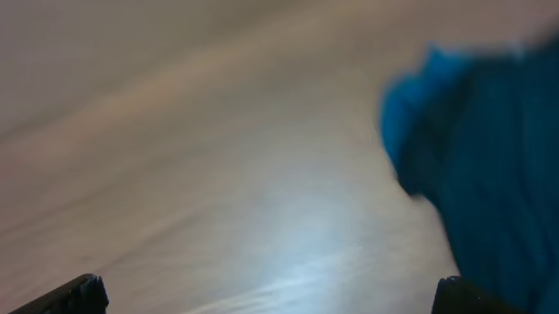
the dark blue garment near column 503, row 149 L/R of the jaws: Right
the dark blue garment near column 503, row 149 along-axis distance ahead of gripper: 0.306 meters
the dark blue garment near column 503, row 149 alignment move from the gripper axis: 0.269 meters to the right / 0.081 meters down
